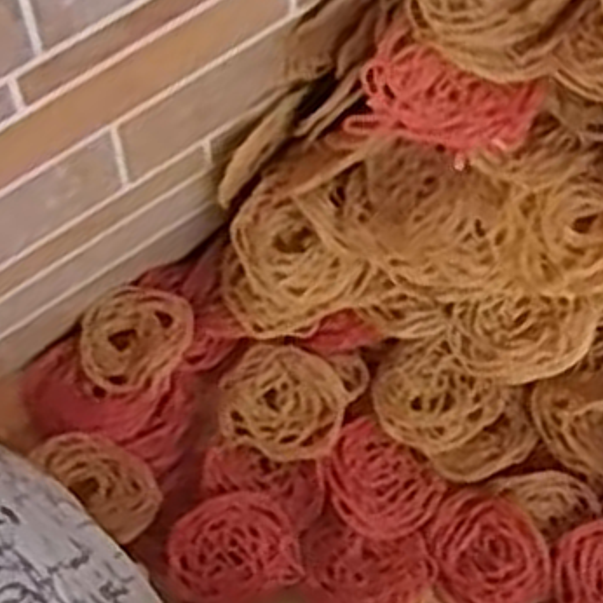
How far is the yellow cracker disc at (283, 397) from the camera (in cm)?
59.1
